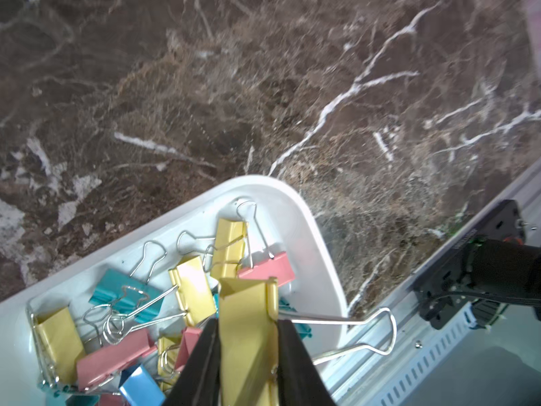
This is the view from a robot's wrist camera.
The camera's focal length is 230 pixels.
| the storage box @ (287, 197) observed depth (inches) | 6.5 |
| the yellow binder clip @ (243, 302) distance from lens (inches) | 3.4 |
| greater camera distance (the point at (128, 100), the point at (506, 246)) | point at (506, 246) |
| depth to the point at (500, 245) (inches) | 11.9 |
| viewer distance to the point at (171, 35) (inches) | 7.3 |
| camera depth of the point at (317, 95) (inches) | 9.4 |
| Euclidean the yellow binder clip @ (243, 302)–the storage box @ (287, 197) (inches) | 3.6 |
